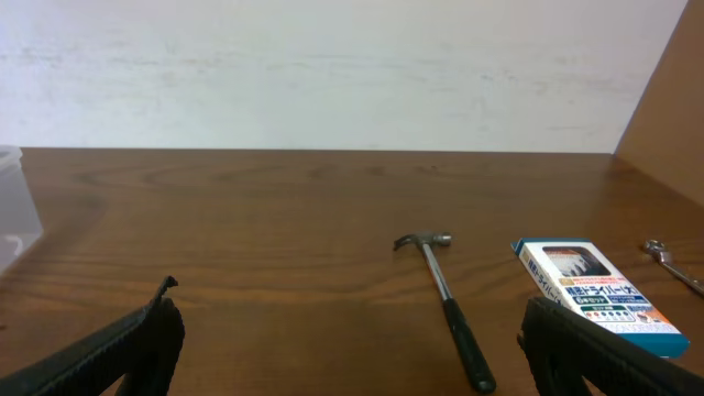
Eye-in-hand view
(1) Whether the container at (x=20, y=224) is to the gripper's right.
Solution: Nope
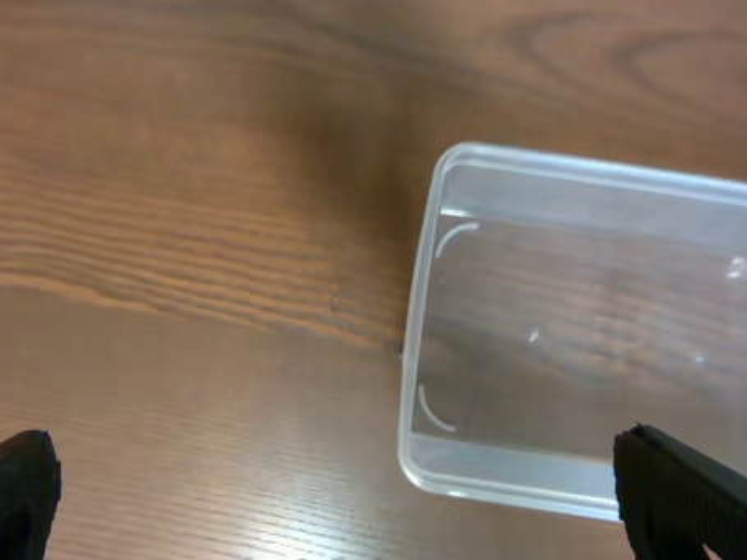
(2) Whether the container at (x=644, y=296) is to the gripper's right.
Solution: Yep
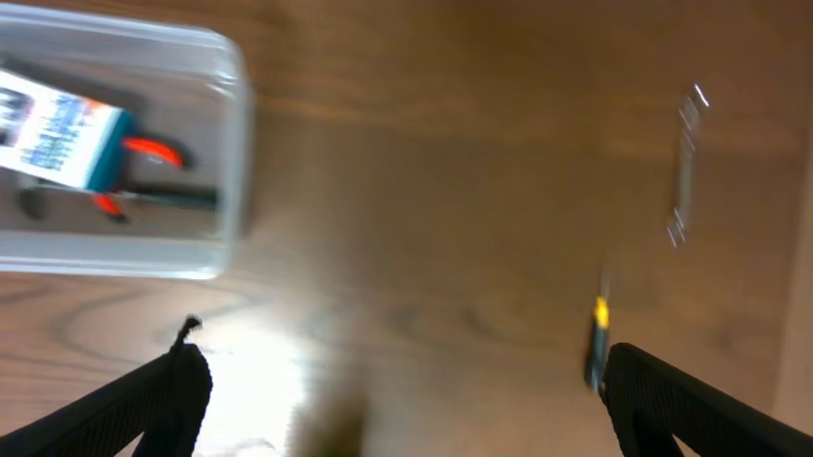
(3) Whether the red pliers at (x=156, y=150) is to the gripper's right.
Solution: Nope
